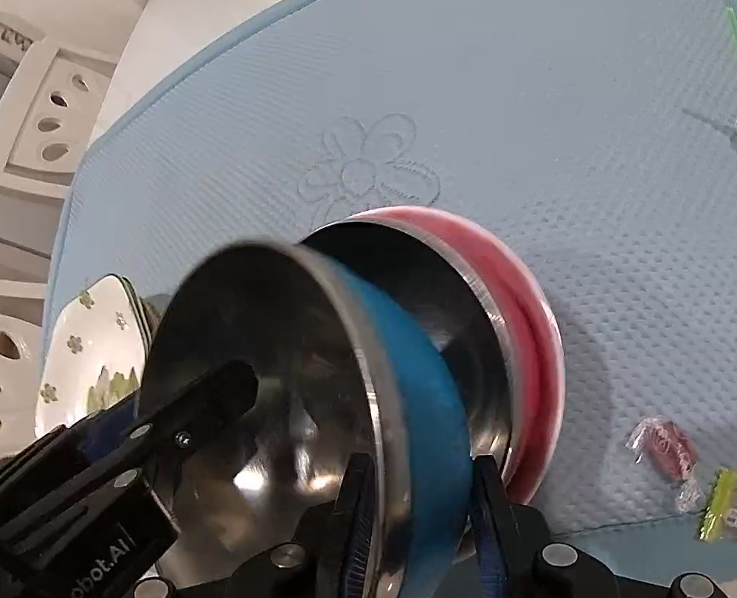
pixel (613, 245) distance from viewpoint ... 0.185 meters.
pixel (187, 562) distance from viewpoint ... 0.132 meters.
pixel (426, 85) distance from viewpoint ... 0.264 meters.
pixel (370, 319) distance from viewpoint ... 0.107 meters.
